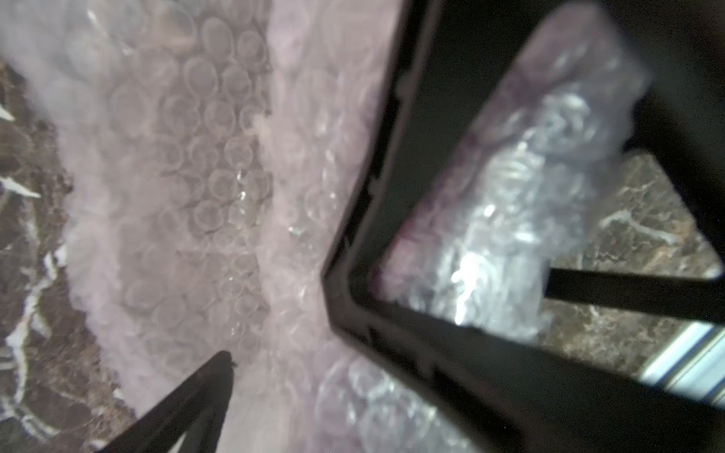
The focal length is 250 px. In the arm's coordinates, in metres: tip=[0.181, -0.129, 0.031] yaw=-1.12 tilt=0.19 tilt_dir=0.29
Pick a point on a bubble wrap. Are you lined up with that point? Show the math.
Bubble wrap: pixel (188, 176)
Spot straight below the gripper: (353, 330)
Gap right in the picture: about -0.062 m
Gap up in the picture: about 0.065 m
Picture right, in the arm's axes = (cos(yaw), sin(yaw)) = (cos(-1.12), sin(-1.12)) = (0.436, -0.900)
Picture up, in the arm's axes = (-sin(yaw), cos(yaw)) = (0.900, 0.436)
Move = gap right * picture right + gap up * picture up = -0.062 * (0.436, -0.900) + 0.065 * (0.900, 0.436) = (0.031, 0.084) m
Target = tip + move = (0.181, -0.129) + (0.031, 0.084) = (0.212, -0.045) m
Length of the move = sqrt(0.031^2 + 0.084^2) = 0.090 m
Lined up (within 0.02 m)? 0.090 >= 0.02, so no
